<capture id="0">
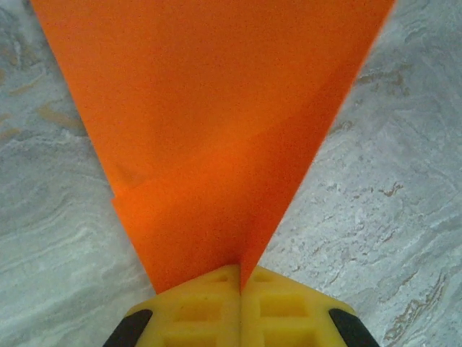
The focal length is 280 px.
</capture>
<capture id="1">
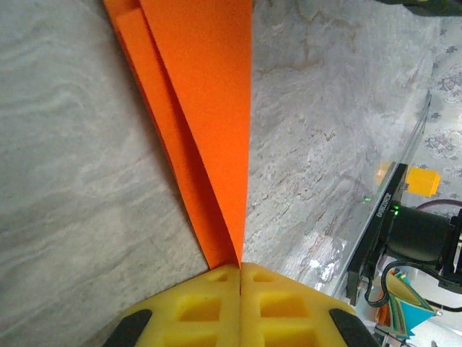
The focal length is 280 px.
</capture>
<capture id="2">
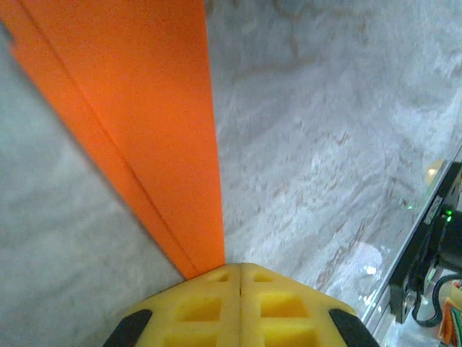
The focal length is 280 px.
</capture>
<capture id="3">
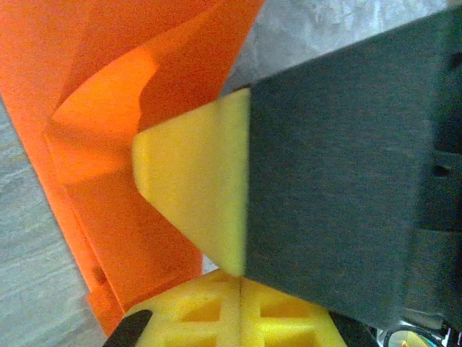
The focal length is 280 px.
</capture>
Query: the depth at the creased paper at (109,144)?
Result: 7.3 cm
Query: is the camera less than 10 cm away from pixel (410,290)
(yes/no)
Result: yes
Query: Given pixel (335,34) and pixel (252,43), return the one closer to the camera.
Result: pixel (252,43)
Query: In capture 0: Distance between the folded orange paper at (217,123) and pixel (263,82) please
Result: 2.2 cm
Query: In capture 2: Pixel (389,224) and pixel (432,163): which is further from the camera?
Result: pixel (432,163)
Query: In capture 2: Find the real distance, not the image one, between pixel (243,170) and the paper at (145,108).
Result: 3.7 cm
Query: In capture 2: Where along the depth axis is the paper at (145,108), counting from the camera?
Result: 6.2 cm
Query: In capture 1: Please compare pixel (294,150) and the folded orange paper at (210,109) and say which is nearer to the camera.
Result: the folded orange paper at (210,109)
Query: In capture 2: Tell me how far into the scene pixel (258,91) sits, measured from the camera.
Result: 8.6 cm
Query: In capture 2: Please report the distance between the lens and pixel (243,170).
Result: 8.8 cm
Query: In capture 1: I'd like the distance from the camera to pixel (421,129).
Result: 51.4 cm
